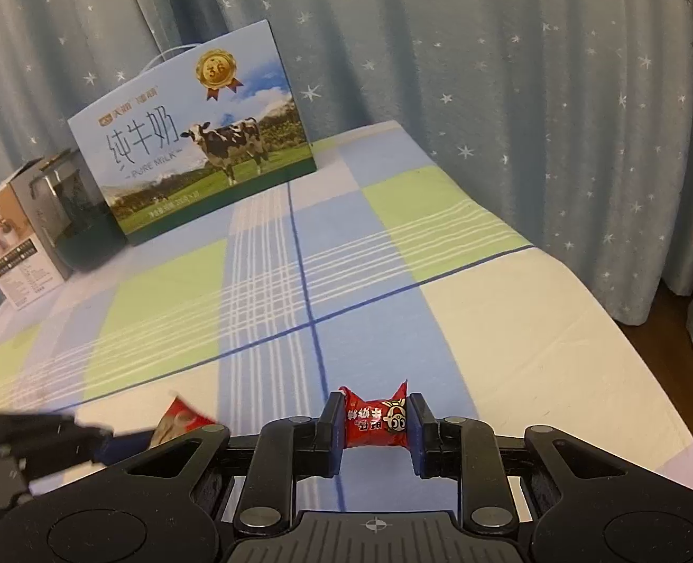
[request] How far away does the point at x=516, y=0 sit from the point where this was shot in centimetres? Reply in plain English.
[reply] Somewhere near 56.1 cm.
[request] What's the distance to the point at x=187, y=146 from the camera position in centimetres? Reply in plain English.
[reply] Roughly 43.4 cm.
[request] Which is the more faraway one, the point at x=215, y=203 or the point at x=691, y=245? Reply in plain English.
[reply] That would be the point at x=691, y=245.
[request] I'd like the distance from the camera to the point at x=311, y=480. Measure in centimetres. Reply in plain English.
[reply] Estimated at 18.1 cm.
